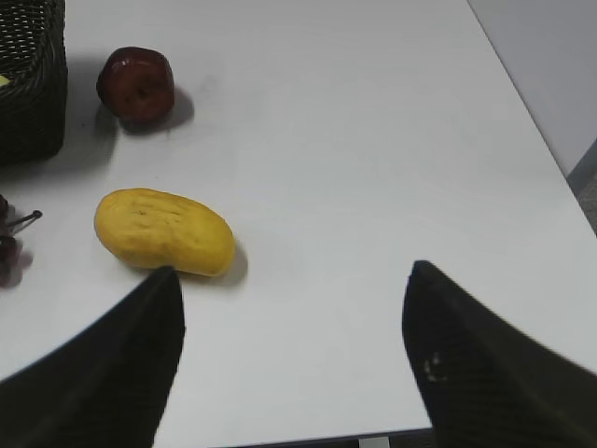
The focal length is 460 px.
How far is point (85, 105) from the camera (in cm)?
48.7
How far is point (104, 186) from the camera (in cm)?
42.1
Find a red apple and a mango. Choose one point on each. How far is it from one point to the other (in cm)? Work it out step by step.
Red apple: pixel (136, 84), depth: about 42.5 cm
Mango: pixel (163, 232), depth: about 32.4 cm
Offset across the image: about 14.2 cm
Depth offset = 42.5 - 32.4 = 10.1 cm
Straight-line distance = sqrt(offset across the image^2 + depth offset^2) = sqrt(14.2^2 + 10.1^2) = 17.4 cm
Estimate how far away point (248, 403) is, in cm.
30.8
